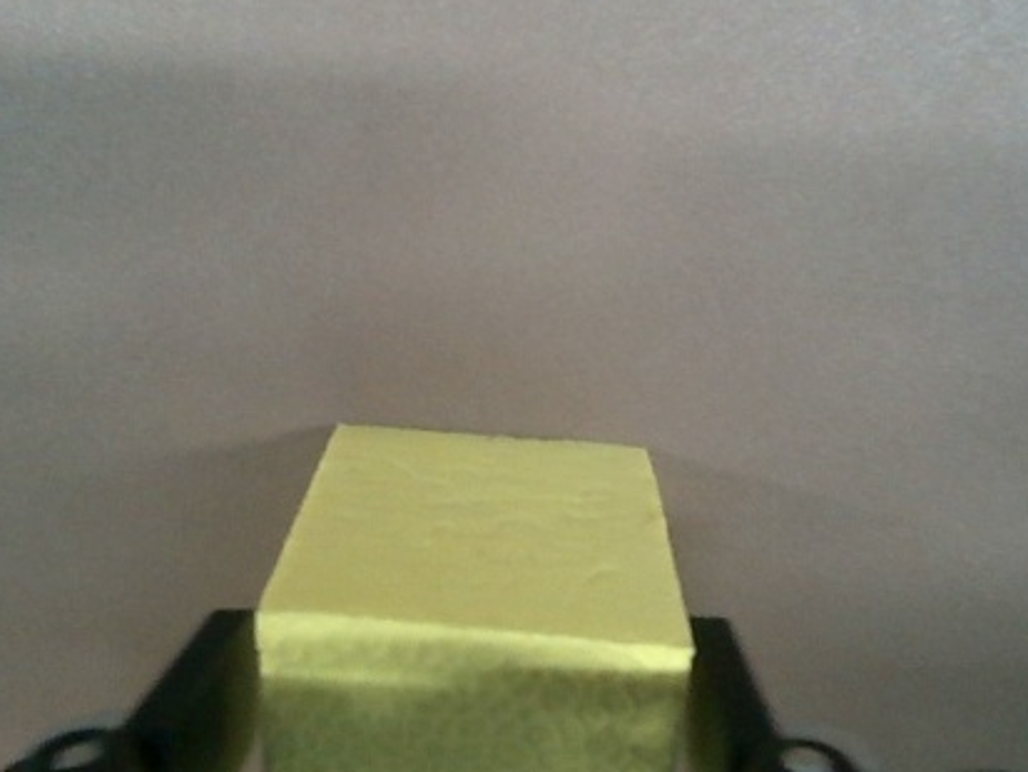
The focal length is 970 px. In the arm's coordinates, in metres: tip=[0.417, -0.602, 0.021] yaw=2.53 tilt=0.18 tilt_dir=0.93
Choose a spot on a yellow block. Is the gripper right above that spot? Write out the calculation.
Yellow block: pixel (471, 673)
Going straight down, the gripper lands at: (469, 687)
Gap right in the image ≈ 0.003 m
Gap up in the image ≈ 0.027 m
Image right, in the arm's axes = (cos(yaw), sin(yaw)) = (cos(2.53), sin(2.53)) = (-0.819, 0.574)
Image up, in the arm's axes = (-sin(yaw), cos(yaw)) = (-0.574, -0.819)
Move = gap right × image right + gap up × image up = 0.003 × (-0.819, 0.574) + 0.027 × (-0.574, -0.819) = (-0.018, -0.020) m
Goal = tip + move = (0.417, -0.602) + (-0.018, -0.020) = (0.399, -0.622) m
Distance to move = √((-0.018)² + (-0.020)²) = 0.027 m
Lined up (within 0.02 m)? 0.027 ≥ 0.02, so no
